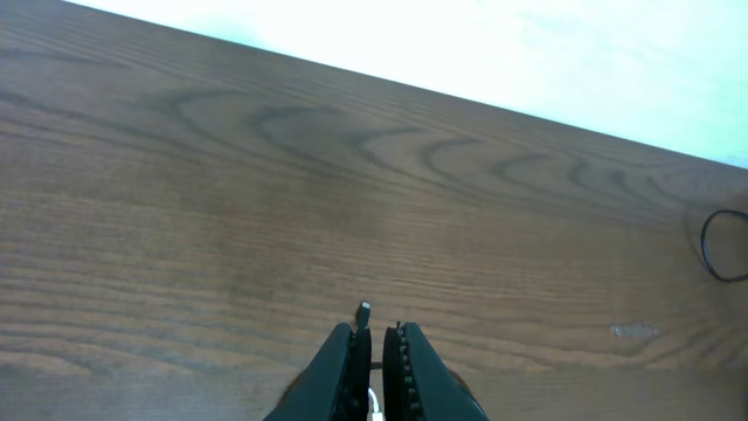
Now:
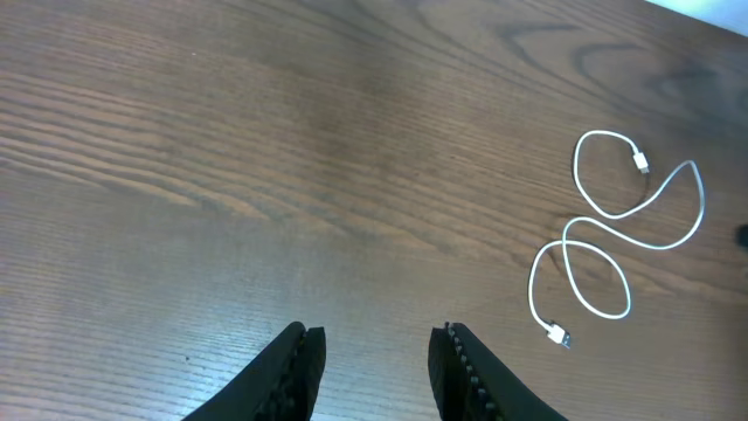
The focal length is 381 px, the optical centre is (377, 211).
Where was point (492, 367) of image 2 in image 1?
on the gripper
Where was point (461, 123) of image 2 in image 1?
[315, 231]
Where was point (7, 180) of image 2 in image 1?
out of view
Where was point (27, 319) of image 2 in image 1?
out of view
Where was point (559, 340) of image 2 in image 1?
out of view
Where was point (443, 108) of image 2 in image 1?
[295, 219]
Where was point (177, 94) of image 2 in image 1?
out of view
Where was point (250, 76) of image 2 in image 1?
[72, 212]
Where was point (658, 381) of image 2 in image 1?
out of view
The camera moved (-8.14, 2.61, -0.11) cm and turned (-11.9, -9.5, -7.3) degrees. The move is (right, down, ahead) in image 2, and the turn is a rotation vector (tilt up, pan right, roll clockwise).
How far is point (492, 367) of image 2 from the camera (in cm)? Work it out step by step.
Match in image 1: it moves with the camera, so can't triangulate
Estimated depth ≈ 7.0 cm
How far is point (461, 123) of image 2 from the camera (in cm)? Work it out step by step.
Match in image 1: (315, 231)
Lens distortion: small
With the camera's turn undone = (315, 231) rotated by (11.9, 9.5, 7.3) degrees = (381, 148)
Shift in x = 381 − 461 = -80 px
Pixels from centre = 381 − 377 = 4 px
Depth = (focal length × move right − pixels from centre × move ahead) ÷ shift = (381 × (-8.14) − 4 × (-0.11)) ÷ (-80) = (-3101.34 − (-0.44)) ÷ (-80) = -3100.9 ÷ (-80) = 38.8 cm
